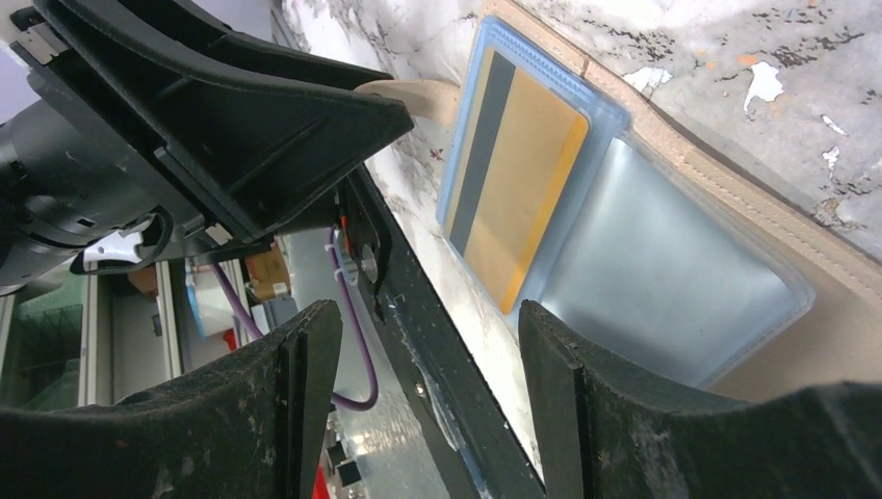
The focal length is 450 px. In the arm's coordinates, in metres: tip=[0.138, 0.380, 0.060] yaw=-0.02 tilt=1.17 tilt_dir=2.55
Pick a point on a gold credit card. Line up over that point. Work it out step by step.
Gold credit card: pixel (524, 127)
Spot straight below the gripper: (520, 287)
Error right in the image ≈ 0.000 m
Error up in the image ≈ 0.057 m
Image right, in the arm's axes = (cos(yaw), sin(yaw)) = (cos(-0.02), sin(-0.02)) = (1.000, -0.020)
Image up, in the arm's axes = (-sin(yaw), cos(yaw)) = (0.020, 1.000)
Move = error right * image right + error up * image up = 0.000 * (1.000, -0.020) + 0.057 * (0.020, 1.000) = (0.001, 0.057) m
Goal = tip + move = (0.138, 0.380) + (0.001, 0.057) = (0.139, 0.437) m
Distance to move = sqrt(0.001^2 + 0.057^2) = 0.057 m
Already lined up (within 0.02 m)? 0.057 >= 0.02, so no
